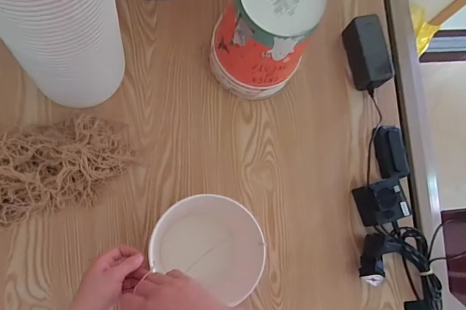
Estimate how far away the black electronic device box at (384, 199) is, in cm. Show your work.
Endpoints: (357, 211), (405, 195)
Actual size ≈ 9.3 cm
Apparent size = sqrt((405 - 357)^2 + (211 - 195)^2) = 51 px
Focal length ≈ 340 px
Distance = focal length * actual size / apparent size = 340 * 9.3 / 51 = 62.0 cm
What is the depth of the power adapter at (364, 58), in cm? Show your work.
Endpoints: (357, 16), (376, 88)
Actual size ≈ 14.6 cm
Apparent size = sqrt((376 - 357)^2 + (88 - 16)^2) = 74 px
Distance = focal length * actual size / apparent size = 340 * 14.6 / 74 = 67.1 cm
